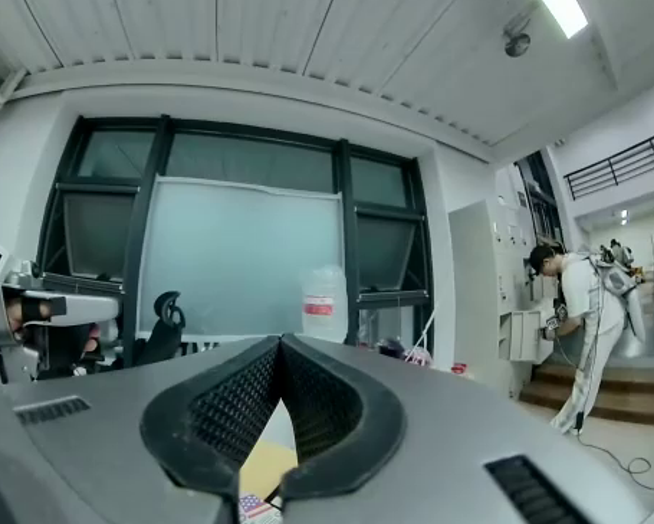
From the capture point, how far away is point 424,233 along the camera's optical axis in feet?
7.30

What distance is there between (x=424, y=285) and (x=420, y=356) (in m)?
0.69

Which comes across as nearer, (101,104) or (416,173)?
(101,104)

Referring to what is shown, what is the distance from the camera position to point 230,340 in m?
1.51

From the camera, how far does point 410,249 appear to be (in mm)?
2334

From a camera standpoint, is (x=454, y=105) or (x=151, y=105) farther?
(x=454, y=105)

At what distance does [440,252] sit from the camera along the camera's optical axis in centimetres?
207.8

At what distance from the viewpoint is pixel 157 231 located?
1333 millimetres

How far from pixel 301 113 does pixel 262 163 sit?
0.57 metres

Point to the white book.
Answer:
(258,521)

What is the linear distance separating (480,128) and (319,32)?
2.15 meters

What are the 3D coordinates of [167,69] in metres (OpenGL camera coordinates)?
(-1.187, 1.478, -1.008)

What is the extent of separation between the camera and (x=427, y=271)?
7.159 ft

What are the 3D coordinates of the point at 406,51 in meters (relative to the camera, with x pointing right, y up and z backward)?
(0.692, 1.562, -1.219)

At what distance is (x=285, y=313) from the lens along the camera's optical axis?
1.70 m

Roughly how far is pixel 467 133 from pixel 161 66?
127.82 inches

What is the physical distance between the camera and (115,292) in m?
1.13

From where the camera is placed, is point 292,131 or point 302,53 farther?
point 292,131
